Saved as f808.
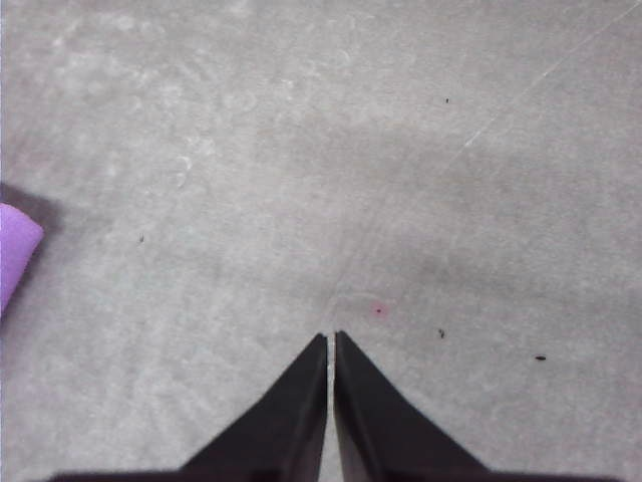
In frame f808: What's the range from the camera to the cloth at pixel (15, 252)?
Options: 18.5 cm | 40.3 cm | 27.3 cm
27.3 cm

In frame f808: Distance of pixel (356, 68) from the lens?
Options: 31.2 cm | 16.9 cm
31.2 cm

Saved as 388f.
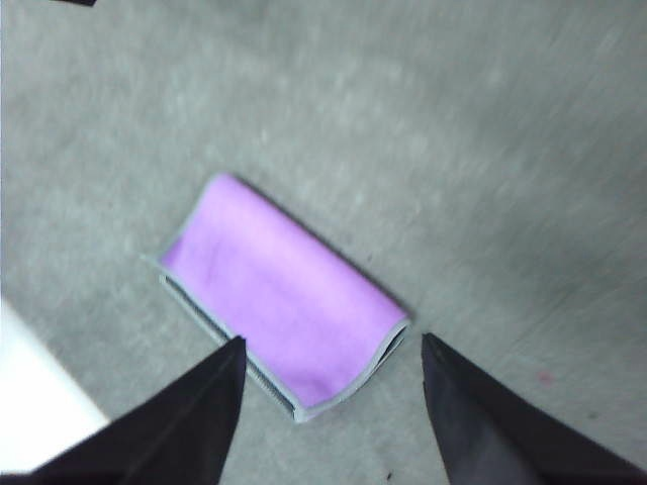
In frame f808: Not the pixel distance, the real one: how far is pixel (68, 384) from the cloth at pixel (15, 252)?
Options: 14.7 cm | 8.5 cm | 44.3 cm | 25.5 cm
8.5 cm

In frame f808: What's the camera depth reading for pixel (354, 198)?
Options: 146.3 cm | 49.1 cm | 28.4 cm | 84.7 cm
28.4 cm

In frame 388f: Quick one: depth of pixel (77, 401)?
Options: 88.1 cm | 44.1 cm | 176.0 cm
44.1 cm

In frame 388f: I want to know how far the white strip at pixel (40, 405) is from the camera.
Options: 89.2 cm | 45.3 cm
45.3 cm

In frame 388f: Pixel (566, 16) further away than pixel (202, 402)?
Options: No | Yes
Yes

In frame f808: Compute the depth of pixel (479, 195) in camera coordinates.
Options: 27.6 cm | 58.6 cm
27.6 cm

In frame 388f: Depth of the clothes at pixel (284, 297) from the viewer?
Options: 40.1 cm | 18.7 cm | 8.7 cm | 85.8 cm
40.1 cm

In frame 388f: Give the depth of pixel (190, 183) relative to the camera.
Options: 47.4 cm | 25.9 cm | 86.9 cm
47.4 cm

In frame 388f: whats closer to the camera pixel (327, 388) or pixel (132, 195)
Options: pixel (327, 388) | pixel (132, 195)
pixel (327, 388)

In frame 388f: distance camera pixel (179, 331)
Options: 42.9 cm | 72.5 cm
42.9 cm

